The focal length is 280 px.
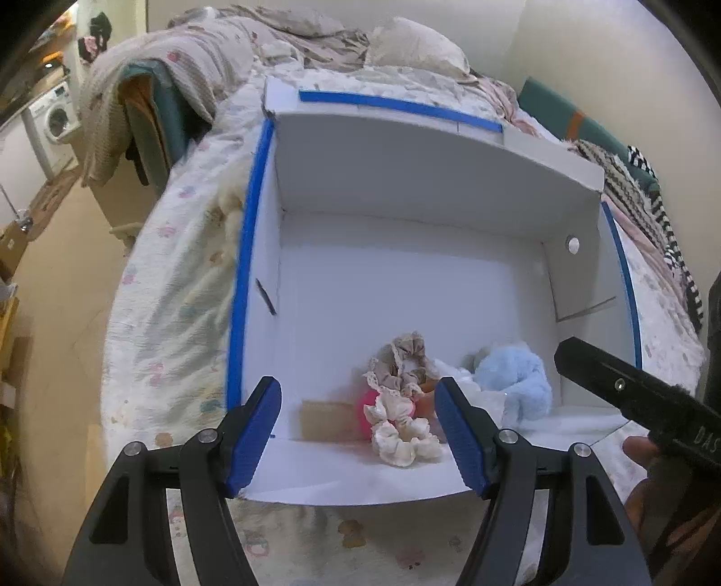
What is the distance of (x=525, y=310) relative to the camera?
10.90 inches

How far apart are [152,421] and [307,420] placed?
0.476ft

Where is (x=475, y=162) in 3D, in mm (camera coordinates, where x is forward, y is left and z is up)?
(194, -98, 120)

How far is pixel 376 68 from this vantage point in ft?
2.297

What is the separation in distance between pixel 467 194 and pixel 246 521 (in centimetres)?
34.9

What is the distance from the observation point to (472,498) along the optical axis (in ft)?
0.635

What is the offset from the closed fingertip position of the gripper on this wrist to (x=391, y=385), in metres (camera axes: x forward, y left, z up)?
(0.065, -0.025, -0.022)

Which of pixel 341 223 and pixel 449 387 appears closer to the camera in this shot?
pixel 449 387

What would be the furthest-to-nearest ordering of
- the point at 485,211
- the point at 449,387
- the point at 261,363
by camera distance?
the point at 485,211, the point at 261,363, the point at 449,387

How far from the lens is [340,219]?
27.0 cm

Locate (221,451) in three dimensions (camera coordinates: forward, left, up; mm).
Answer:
(68, 41, -43)

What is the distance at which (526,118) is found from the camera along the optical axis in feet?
2.854

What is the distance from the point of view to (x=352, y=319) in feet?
0.805

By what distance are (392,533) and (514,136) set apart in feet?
1.792

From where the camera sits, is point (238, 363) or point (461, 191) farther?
point (461, 191)

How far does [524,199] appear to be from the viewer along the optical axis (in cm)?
23.1

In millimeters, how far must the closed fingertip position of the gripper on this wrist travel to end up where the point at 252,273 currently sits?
75

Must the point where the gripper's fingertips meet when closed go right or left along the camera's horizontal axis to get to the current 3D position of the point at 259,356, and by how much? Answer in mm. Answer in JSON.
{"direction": "left", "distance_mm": 59}

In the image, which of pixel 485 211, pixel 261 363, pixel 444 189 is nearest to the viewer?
pixel 261 363

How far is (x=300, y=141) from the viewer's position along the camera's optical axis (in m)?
0.175

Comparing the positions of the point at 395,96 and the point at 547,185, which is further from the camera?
the point at 395,96

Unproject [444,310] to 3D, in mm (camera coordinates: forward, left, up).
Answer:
(260, -84, -4)

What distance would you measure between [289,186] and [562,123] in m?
1.405

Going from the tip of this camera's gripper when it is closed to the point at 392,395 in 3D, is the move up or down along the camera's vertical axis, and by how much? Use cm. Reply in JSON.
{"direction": "down", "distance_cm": 2.6}

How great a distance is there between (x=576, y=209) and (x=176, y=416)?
0.457 meters

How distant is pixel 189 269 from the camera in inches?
10.09

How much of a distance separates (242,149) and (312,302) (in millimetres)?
321
